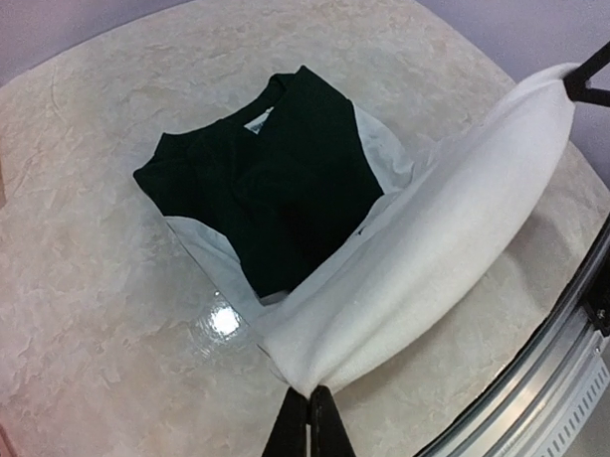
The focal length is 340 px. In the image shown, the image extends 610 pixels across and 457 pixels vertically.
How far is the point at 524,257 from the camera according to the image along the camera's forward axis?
334 mm

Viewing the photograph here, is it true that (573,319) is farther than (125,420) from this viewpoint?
Yes

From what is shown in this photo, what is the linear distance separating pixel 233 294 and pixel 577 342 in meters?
0.392

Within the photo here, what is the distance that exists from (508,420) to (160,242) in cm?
38.2

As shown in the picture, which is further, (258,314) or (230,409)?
(258,314)

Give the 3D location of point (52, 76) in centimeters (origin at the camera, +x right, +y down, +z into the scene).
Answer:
(-38.4, -22.9, 37.9)

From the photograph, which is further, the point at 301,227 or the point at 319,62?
the point at 319,62

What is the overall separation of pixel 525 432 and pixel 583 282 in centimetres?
20.9

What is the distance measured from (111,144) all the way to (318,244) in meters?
0.262

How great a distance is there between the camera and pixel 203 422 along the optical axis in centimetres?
23.7

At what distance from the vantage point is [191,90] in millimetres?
381

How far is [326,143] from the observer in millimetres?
354

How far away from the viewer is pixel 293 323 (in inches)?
4.04

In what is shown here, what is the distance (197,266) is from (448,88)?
1.368 ft

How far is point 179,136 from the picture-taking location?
1.120 ft

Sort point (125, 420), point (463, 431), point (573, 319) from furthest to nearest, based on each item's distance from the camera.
1. point (573, 319)
2. point (463, 431)
3. point (125, 420)

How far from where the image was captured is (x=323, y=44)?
44.9 centimetres

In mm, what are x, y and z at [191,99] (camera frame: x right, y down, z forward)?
(-138, -156, 376)

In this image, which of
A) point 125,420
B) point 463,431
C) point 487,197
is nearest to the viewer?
point 487,197

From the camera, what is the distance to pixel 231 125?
357mm

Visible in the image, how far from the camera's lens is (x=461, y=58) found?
19.15 inches

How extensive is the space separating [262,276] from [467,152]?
0.637 feet

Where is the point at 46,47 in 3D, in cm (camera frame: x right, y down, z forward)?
(-43.6, -30.4, 39.7)
